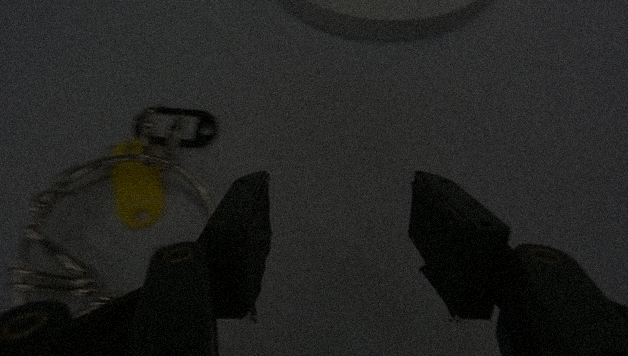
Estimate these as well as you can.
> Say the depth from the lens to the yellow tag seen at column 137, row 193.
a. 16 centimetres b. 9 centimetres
a.
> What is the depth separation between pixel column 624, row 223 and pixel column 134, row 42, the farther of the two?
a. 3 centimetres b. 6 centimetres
b.
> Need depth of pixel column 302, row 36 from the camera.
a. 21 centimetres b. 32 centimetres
a.
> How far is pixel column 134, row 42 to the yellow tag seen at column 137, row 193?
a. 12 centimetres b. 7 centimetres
a.
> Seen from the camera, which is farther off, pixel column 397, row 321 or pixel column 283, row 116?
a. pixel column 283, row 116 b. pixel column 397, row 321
a.
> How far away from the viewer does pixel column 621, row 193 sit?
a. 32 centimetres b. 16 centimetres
b.
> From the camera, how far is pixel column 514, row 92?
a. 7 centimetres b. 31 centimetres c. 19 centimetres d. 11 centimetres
c.
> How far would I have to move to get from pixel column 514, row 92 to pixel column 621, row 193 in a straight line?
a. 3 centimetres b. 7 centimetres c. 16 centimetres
b.
